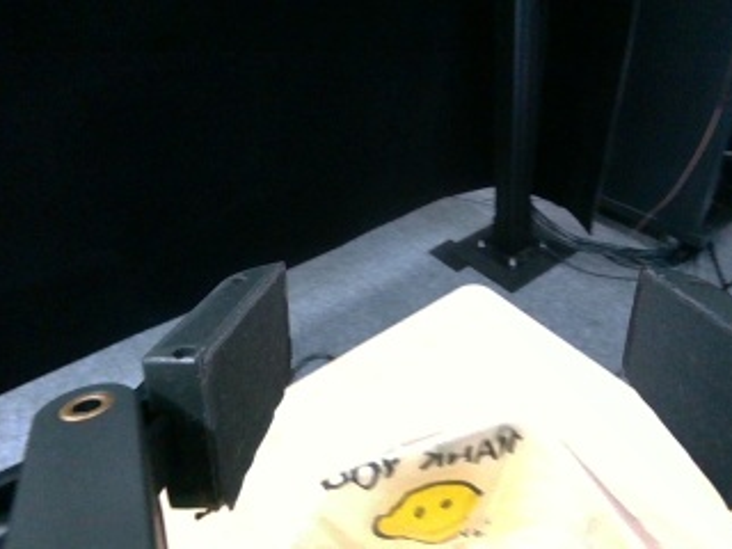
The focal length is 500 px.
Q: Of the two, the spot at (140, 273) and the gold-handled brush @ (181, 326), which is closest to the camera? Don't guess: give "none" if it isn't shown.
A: none
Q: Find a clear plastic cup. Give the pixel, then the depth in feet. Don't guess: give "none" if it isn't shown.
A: none
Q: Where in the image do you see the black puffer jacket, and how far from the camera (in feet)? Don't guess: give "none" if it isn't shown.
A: none
